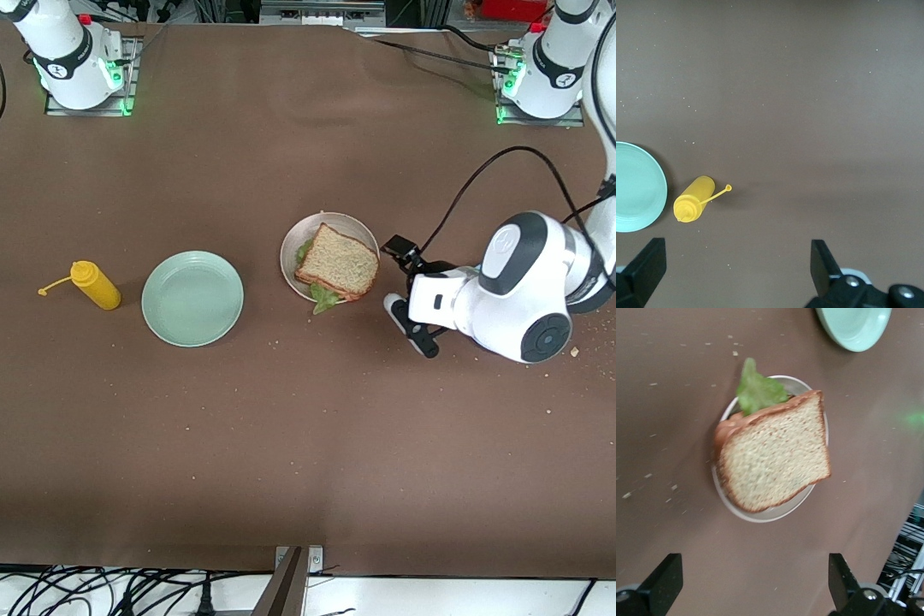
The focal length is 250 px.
Figure out whether the yellow squeeze bottle near <694, 199> lies left or right of the hand. Use a full sentence. The yellow squeeze bottle near <694, 199> is positioned to the gripper's left.
Forward gap along the gripper's pointing direction between gripper tips and the yellow squeeze bottle near <694, 199>? Roughly is fine. Use a full sentence. The fingertips would come level with the yellow squeeze bottle near <694, 199> after a forward move of 247 mm.
